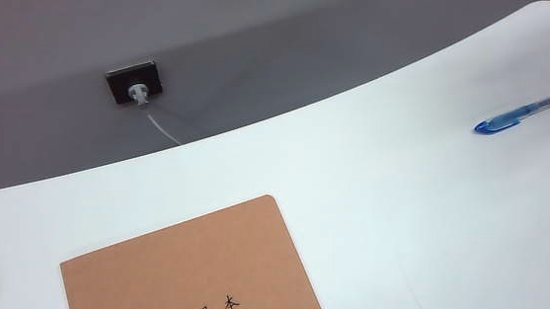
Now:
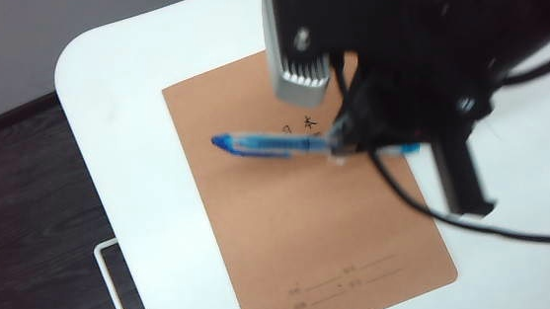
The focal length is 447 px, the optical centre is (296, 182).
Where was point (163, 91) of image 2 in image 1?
[62, 264]
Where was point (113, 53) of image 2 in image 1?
[9, 219]
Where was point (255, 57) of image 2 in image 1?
[174, 229]
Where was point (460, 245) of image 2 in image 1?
out of view
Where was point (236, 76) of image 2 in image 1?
[150, 249]
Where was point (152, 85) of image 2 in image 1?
[50, 257]
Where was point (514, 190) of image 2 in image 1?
out of view
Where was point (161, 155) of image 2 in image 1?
out of view
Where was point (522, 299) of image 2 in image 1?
out of view
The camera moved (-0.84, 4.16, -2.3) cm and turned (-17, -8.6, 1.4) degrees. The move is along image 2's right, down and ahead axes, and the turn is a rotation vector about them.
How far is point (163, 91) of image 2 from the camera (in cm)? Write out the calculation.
In image 1: (62, 264)
Lens distortion: small
Corrected for the turn = (62, 264) rotated by (17, 8.6, -1.4) degrees = (144, 134)
Parallax in y = 134 − 91 = 43 px
Pixels from centre = 134 − 182 = -48 px
Depth = (focal length × move down − pixels from centre × move ahead) ÷ parallax = (447 × 4.16 − (-48) × (-2.3)) ÷ 43 = (1859.52 − 110.4) ÷ 43 = 1749.12 ÷ 43 = 40.7 cm
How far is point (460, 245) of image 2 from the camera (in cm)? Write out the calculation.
In image 1: out of view, so can't triangulate
Depth ≈ 38.2 cm
